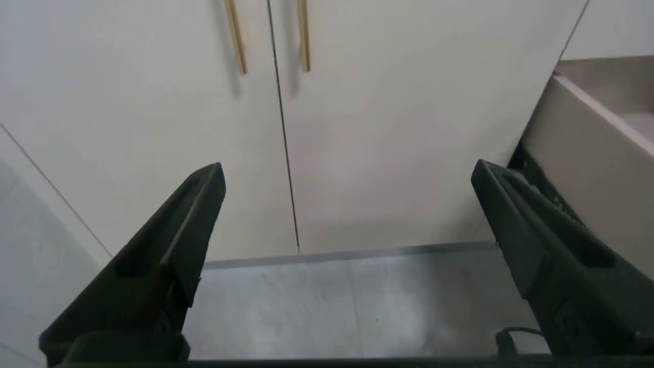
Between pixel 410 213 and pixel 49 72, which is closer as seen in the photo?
pixel 49 72

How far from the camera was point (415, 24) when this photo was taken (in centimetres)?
42.4

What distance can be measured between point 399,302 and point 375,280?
7.4cm

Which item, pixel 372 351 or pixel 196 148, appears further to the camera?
pixel 372 351

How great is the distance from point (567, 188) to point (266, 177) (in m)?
0.481

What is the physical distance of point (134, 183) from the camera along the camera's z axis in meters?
0.558

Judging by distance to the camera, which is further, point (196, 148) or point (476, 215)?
point (476, 215)

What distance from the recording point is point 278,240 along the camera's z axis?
27.78 inches

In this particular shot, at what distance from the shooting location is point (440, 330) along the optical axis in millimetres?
729

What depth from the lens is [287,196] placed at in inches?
24.33

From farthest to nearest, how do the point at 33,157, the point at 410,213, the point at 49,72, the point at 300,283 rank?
the point at 300,283
the point at 410,213
the point at 33,157
the point at 49,72

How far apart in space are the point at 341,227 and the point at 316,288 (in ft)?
0.635

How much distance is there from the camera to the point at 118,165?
530mm

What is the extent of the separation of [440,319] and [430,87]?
0.525 m

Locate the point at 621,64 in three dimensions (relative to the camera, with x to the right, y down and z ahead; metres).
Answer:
(0.522, -0.214, 0.579)

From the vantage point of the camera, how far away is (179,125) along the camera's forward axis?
491 millimetres

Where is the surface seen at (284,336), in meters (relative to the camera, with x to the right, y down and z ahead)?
(-0.086, 0.321, 0.715)

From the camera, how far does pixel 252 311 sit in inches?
29.66

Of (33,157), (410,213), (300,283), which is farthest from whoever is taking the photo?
(300,283)

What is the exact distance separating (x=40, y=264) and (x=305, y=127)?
1.662 feet

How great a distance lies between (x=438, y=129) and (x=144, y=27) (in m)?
0.438

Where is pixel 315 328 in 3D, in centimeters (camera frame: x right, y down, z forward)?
(-2.0, 30.9, 72.7)

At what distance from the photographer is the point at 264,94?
1.543 feet
